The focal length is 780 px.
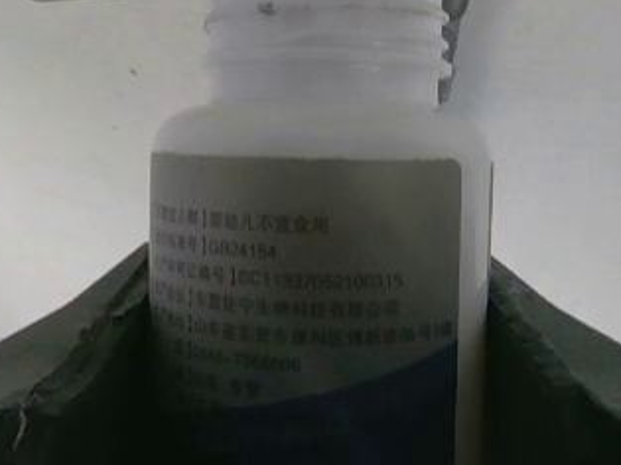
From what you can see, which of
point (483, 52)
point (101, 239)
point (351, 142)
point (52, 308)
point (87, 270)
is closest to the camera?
point (351, 142)

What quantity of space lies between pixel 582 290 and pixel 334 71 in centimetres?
15.7

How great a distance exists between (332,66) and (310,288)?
2.9 cm

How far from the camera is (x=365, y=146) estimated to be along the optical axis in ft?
0.310

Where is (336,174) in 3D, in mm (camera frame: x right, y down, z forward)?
(3, -7, 94)

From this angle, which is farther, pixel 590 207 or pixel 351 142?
pixel 590 207

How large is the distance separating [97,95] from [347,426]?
146mm

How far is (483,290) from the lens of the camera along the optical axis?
108 mm

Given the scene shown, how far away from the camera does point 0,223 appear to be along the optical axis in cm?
29.2

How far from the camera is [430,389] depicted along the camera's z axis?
10.1cm

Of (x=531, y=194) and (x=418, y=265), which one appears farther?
(x=531, y=194)

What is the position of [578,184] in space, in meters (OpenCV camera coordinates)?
(0.067, -0.012, 0.193)

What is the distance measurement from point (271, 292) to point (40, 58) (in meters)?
0.141

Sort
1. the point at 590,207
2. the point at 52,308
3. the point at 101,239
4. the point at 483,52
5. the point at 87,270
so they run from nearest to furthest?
the point at 483,52 → the point at 590,207 → the point at 101,239 → the point at 87,270 → the point at 52,308

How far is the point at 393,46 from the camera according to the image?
100 mm

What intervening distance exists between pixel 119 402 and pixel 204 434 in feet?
0.038

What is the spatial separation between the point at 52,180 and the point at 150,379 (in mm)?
162

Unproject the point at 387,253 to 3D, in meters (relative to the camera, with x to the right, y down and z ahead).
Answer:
(0.009, 0.002, 0.096)

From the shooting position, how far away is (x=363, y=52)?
0.325 feet

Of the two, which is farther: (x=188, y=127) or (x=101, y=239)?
(x=101, y=239)

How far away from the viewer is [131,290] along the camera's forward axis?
0.112 meters

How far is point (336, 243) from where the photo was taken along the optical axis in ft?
0.311

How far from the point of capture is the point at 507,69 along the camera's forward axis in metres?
0.168
